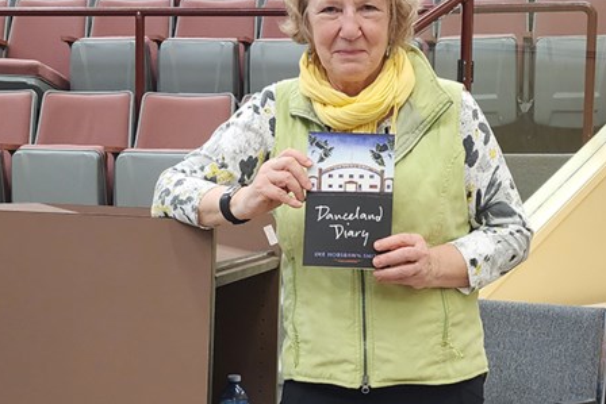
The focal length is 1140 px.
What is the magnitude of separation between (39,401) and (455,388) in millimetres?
577

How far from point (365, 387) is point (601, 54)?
8.92ft

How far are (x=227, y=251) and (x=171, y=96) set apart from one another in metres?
2.64

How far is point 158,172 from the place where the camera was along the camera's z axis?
150 inches

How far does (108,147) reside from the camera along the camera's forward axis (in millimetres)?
4077

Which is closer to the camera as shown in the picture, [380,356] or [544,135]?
[380,356]

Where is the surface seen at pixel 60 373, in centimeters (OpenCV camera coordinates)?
(-33, 24, 157)

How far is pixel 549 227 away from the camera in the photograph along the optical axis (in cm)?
351

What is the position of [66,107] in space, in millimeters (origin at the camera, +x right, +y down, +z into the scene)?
(-921, -367, 4555)

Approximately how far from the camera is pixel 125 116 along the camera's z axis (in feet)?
14.7

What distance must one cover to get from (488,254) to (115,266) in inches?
20.1

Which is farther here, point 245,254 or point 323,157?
point 245,254

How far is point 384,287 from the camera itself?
1.55 meters

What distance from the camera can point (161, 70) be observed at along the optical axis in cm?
499

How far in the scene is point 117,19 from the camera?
5.65 metres

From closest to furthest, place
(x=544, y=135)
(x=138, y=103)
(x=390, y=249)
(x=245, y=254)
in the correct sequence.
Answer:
(x=390, y=249) → (x=245, y=254) → (x=544, y=135) → (x=138, y=103)

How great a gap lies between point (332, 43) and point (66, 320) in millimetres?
524

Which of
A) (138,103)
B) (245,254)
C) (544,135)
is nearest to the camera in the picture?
(245,254)

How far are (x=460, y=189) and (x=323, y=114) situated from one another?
223 millimetres

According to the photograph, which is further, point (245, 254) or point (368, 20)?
point (245, 254)

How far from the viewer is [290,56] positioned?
4.73 meters

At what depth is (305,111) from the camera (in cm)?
159

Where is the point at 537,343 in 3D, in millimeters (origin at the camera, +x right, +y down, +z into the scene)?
(577, 349, 2757)
